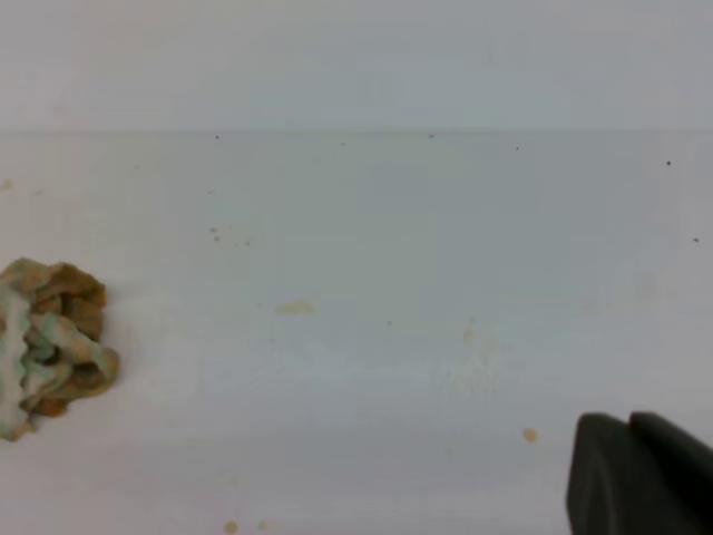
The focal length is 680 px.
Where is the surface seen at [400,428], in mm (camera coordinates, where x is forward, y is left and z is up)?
(342, -28, -71)

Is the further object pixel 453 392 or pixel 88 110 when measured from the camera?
pixel 88 110

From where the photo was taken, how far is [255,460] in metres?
0.322

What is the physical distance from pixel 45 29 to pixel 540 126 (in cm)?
41.4

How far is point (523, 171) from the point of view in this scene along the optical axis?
543 mm

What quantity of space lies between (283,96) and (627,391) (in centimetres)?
36.4

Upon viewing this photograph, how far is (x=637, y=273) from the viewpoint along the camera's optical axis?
444mm

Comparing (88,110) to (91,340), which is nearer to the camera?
(91,340)

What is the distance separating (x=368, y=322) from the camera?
1.322 ft

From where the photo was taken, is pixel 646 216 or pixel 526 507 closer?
pixel 526 507

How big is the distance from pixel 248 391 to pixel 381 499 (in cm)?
9.2

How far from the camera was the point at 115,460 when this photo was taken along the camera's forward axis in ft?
1.043

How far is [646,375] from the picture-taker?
14.79 inches

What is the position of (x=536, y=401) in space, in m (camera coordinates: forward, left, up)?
(0.359, -0.101, -0.060)

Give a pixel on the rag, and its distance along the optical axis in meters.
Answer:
[50, 347], 0.331 meters

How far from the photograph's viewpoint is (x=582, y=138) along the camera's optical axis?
58.3 centimetres

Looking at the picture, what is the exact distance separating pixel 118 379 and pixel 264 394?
77 mm

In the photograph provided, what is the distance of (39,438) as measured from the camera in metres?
0.325
